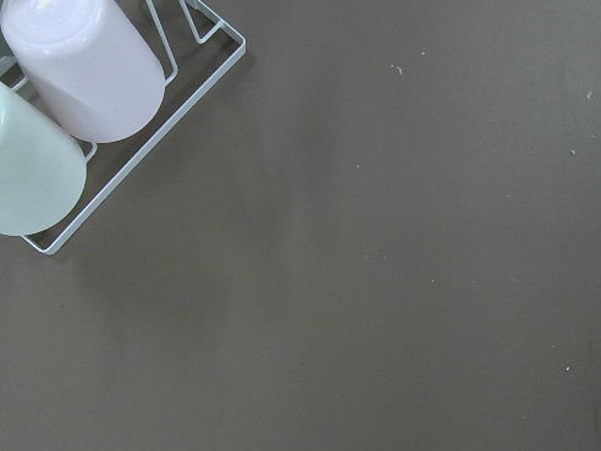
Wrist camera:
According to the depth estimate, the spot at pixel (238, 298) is 427 mm from the camera.
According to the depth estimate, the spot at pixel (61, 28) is 293 mm from the camera.
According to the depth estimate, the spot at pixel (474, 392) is 428 mm from the camera.
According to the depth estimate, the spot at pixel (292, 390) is 417 mm from the camera.
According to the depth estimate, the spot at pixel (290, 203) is 446 mm from the camera.
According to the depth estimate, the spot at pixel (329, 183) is 452 mm from the camera.
